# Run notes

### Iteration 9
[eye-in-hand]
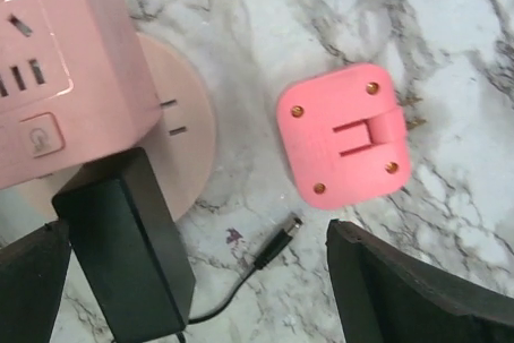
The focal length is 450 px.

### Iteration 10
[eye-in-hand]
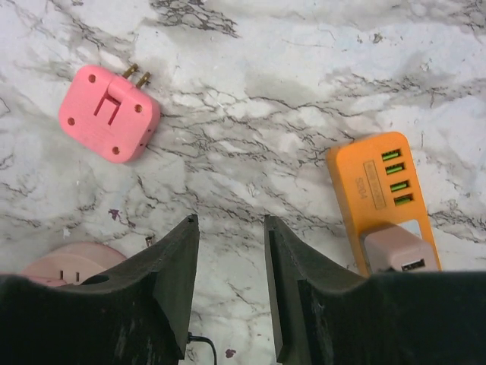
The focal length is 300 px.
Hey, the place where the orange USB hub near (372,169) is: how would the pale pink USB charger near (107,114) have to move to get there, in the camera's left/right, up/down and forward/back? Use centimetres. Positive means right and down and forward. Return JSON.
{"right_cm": 19, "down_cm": 4, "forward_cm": -2}
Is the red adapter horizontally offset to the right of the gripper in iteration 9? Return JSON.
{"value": true}
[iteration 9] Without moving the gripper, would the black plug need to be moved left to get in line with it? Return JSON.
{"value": false}
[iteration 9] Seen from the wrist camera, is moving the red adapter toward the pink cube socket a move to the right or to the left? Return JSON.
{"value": "left"}
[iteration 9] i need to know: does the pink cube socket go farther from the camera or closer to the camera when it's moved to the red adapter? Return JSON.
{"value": "farther"}
